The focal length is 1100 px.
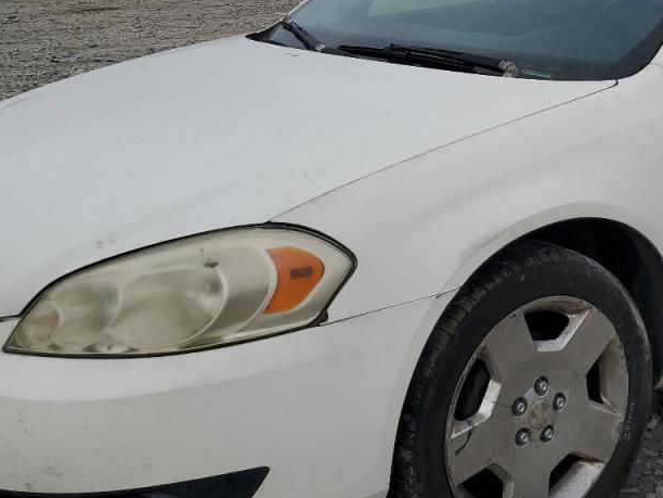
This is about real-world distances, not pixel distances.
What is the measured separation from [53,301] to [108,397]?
0.74 ft

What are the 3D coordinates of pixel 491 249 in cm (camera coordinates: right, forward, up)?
(32, 222, 0)

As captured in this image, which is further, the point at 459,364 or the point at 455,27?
the point at 455,27

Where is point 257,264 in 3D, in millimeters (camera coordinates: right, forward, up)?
(-133, 2051, -26)

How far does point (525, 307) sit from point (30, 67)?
26.4 feet

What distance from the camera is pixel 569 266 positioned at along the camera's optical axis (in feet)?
7.70

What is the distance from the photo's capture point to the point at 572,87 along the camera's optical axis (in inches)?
99.6

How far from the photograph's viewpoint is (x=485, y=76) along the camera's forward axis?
2.65m

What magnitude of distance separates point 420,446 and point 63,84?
1.73 meters

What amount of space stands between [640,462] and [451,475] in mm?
843

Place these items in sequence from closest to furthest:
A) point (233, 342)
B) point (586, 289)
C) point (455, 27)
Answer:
point (233, 342) → point (586, 289) → point (455, 27)

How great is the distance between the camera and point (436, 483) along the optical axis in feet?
7.39

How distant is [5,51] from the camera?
35.1ft

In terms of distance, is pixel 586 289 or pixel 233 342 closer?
pixel 233 342

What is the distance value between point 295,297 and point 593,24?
1.28 metres

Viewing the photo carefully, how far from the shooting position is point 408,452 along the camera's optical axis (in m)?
2.20

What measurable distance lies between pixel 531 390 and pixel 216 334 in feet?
2.43

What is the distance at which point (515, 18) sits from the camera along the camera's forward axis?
3001mm

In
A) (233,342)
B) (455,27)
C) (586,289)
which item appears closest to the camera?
(233,342)

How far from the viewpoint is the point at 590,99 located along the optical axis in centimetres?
248

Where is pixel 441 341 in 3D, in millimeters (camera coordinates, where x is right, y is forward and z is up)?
(218, 2182, -181)

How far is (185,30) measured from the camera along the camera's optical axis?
11774 millimetres
